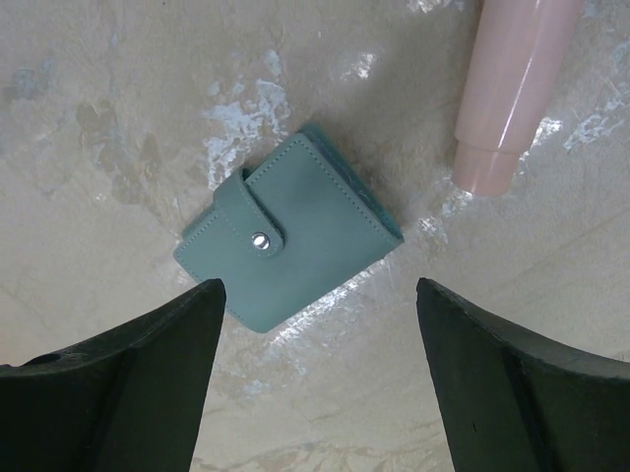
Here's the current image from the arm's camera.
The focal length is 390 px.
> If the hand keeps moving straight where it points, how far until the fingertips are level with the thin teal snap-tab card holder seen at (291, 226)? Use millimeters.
47mm
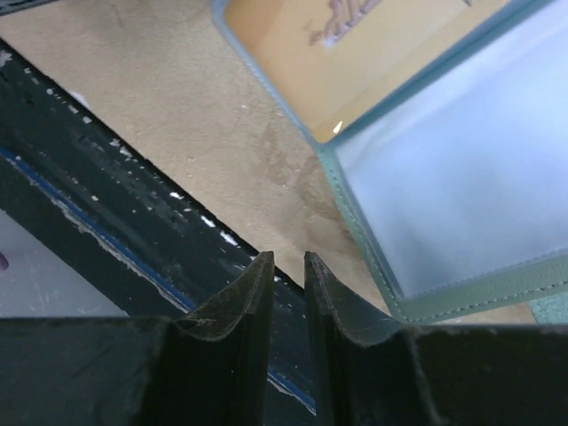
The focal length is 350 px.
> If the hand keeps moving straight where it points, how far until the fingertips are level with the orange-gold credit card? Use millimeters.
24mm
